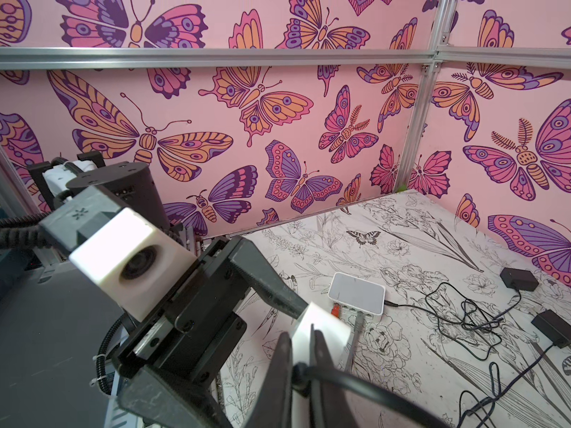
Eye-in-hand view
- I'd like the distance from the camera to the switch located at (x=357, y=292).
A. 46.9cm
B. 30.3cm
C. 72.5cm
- A. 46.9cm
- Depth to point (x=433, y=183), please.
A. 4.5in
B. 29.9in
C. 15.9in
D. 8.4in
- B. 29.9in
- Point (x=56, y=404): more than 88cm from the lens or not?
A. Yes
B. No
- B. No
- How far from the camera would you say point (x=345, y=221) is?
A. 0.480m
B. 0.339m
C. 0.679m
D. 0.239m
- C. 0.679m
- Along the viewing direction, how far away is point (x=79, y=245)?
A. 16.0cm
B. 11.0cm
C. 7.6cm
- B. 11.0cm
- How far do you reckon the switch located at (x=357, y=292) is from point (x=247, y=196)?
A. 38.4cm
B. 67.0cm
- A. 38.4cm
